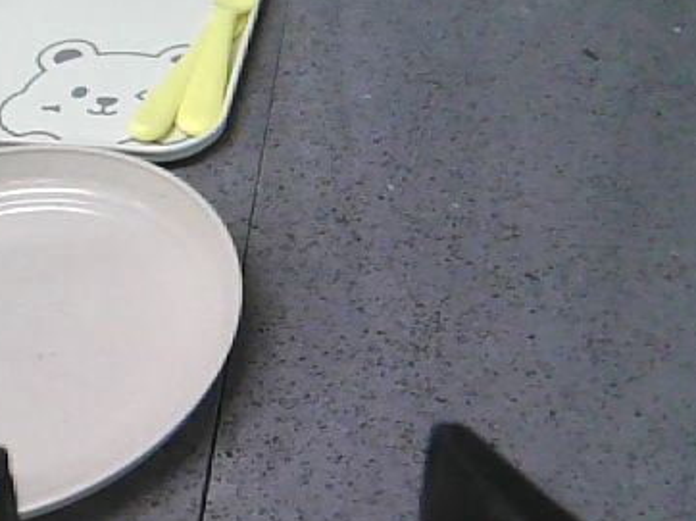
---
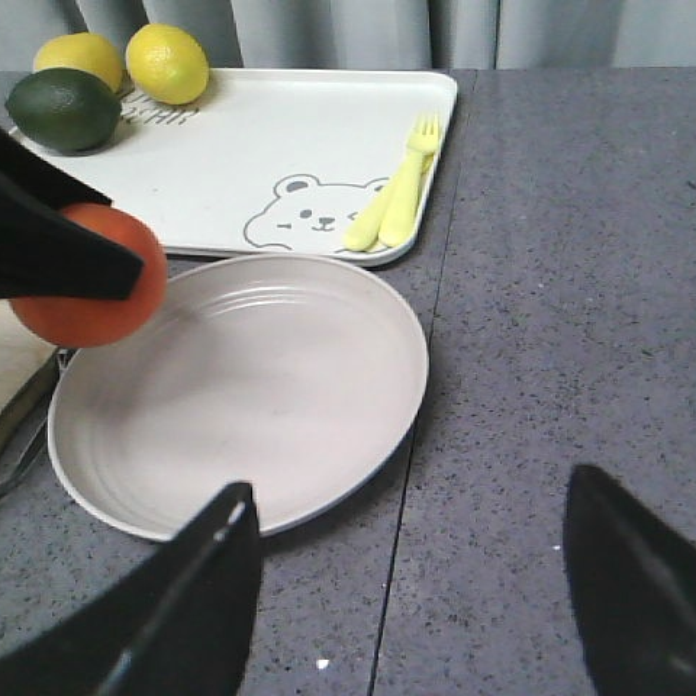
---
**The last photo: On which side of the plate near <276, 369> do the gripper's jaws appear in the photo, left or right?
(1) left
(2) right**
(2)

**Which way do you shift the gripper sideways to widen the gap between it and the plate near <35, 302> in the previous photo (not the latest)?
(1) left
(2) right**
(2)

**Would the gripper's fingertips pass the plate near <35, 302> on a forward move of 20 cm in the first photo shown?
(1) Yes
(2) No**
(2)

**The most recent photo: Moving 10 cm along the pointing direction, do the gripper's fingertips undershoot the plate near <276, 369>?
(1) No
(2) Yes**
(2)

